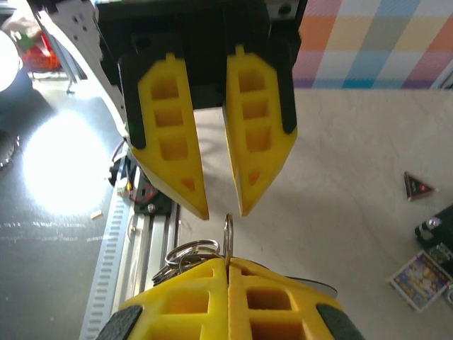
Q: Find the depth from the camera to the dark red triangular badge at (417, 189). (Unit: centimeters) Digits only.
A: 55.9
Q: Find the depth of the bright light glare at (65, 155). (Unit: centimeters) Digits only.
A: 60.3
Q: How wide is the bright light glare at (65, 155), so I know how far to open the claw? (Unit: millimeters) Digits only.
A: 178
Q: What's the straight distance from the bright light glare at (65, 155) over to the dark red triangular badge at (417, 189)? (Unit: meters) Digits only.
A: 0.744
